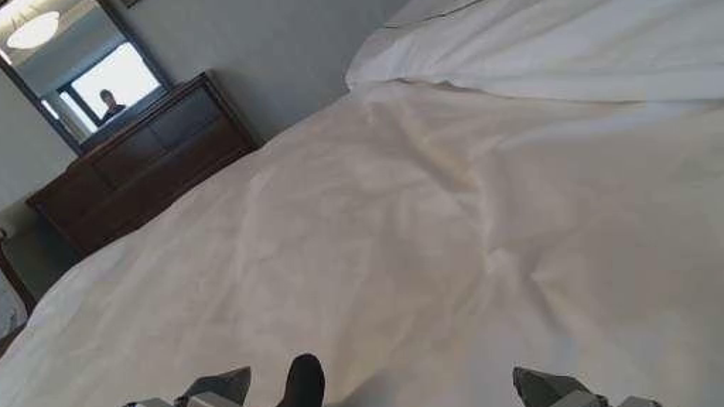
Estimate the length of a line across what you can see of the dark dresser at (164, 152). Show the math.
Physical size ≈ 114.7 cm
Opposite edges: (54, 227), (231, 107)
Size in pixels = √((231 - 54)² + (227 - 107)²) = 214 px
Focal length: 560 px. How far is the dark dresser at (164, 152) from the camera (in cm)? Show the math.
Distance = focal length × physical size / size in pixels = 560 × 114.7 / 214 = 300.1 cm
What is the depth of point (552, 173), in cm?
45.4
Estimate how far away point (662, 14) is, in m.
0.425
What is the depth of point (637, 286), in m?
0.291
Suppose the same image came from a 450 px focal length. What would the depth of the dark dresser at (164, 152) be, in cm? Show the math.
Distance = focal length × physical size / size in pixels = 450 × 114.7 / 214 = 241.2 cm
